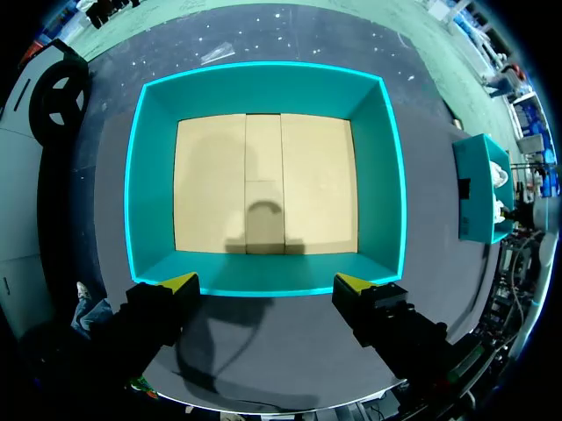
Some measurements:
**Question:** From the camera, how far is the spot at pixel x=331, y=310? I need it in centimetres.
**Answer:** 33.9 cm.

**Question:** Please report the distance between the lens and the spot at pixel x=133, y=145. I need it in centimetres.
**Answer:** 19.2 cm.

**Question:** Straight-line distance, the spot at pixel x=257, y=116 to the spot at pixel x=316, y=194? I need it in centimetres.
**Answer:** 18.6 cm.

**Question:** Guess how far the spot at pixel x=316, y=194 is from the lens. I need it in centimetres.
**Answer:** 33.0 cm.

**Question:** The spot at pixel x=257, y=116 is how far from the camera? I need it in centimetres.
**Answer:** 32.3 cm.

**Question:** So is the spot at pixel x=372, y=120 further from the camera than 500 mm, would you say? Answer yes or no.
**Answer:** No.

